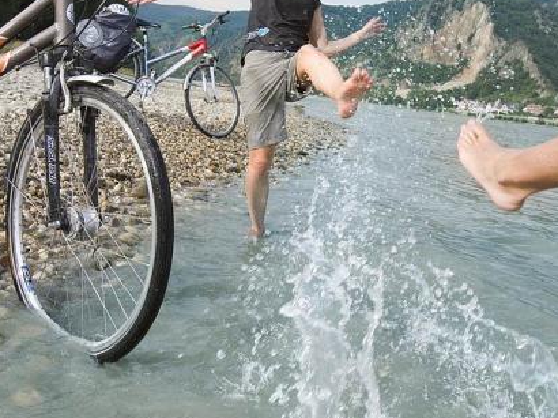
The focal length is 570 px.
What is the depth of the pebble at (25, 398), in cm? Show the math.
Edges: (11, 397), (43, 397)
Physical span ≈ 12.5 cm
Apparent span = 43 - 11 = 32 px
Distance = focal length * physical span / apparent span = 570 * 12.5 / 32 = 222.7 cm
